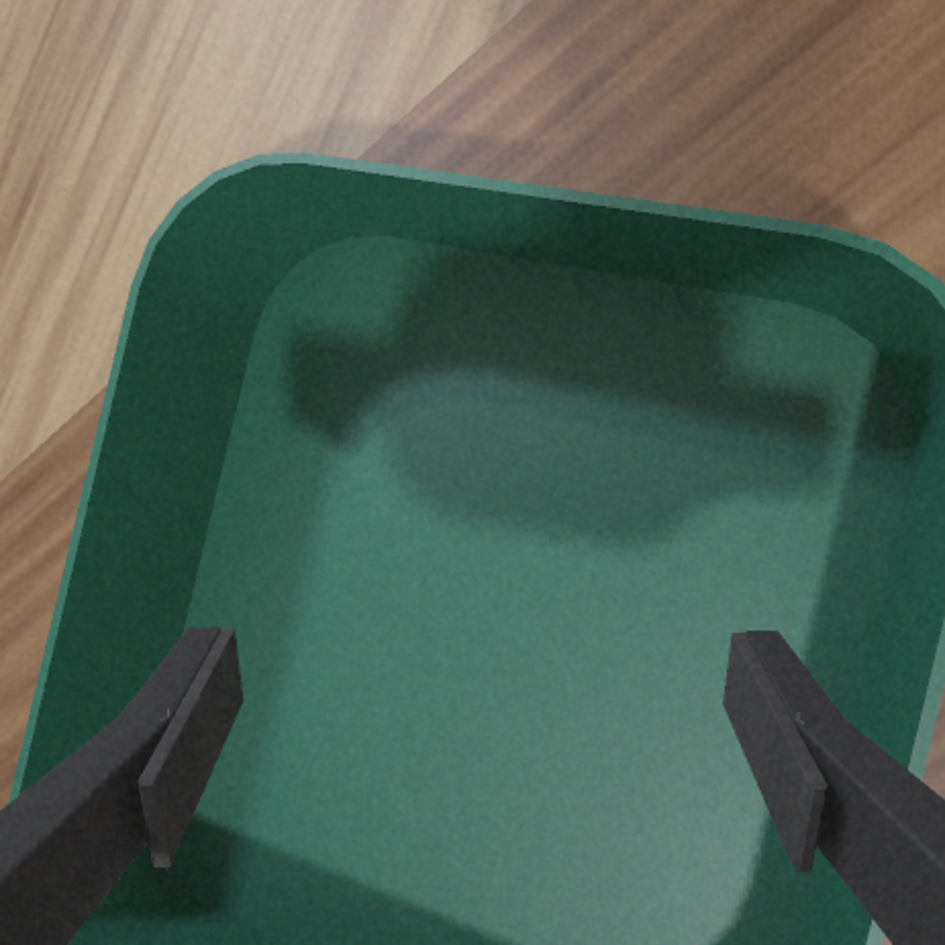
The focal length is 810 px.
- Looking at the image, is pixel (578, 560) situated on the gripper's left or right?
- Right for pixel (578, 560).
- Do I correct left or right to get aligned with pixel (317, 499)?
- Looks like left.
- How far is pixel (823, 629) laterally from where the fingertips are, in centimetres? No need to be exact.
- It comes to 8 centimetres right.
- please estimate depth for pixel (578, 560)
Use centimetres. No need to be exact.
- The camera is 21 centimetres from pixel (578, 560).
